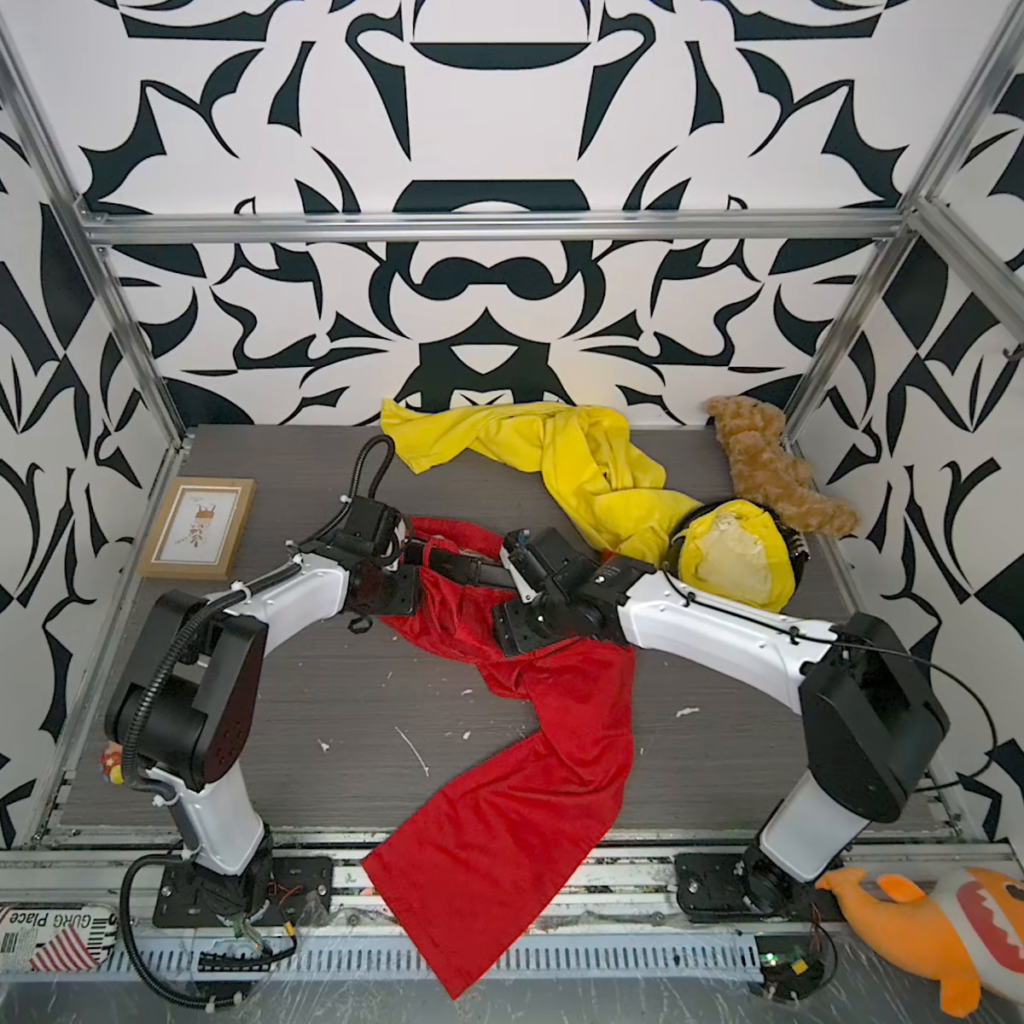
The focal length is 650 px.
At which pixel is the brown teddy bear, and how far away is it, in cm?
(765, 468), 106.9 cm
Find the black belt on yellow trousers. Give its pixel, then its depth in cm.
(798, 549), 102.7 cm
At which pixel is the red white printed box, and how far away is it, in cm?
(5, 938), 69.7 cm
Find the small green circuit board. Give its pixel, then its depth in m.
(792, 966), 0.718 m
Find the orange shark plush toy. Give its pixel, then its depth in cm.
(980, 933), 65.8 cm
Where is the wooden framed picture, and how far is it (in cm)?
(201, 526), 106.6 cm
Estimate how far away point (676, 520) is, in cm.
103.0
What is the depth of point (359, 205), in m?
0.935
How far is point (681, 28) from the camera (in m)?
0.768
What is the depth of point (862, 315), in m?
1.044
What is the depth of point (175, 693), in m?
0.499
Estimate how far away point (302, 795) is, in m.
0.825
